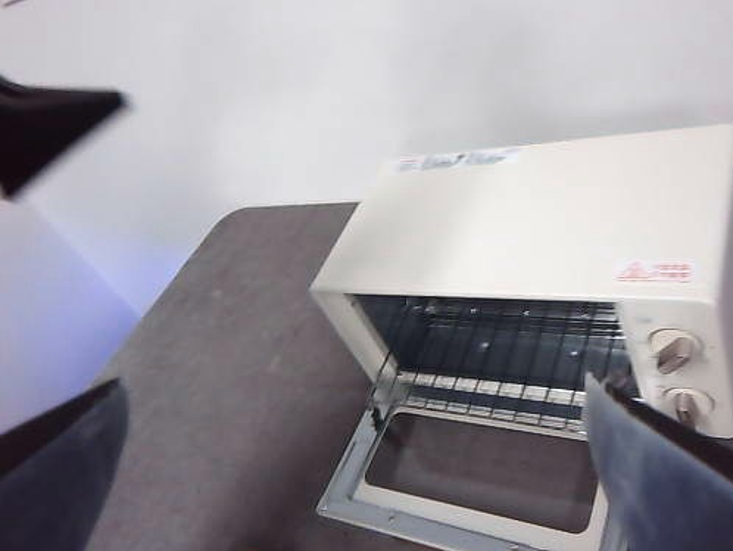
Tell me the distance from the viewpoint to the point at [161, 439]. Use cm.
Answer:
Roughly 89.1 centimeters from the viewpoint.
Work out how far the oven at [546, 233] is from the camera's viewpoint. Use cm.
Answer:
56.9 centimeters, roughly.
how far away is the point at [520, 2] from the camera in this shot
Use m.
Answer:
About 0.742 meters.
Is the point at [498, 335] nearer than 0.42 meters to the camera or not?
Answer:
no
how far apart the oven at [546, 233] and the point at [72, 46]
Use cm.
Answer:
That's roughly 90.3 centimeters.
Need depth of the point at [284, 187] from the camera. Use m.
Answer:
I'd say 1.164 meters.
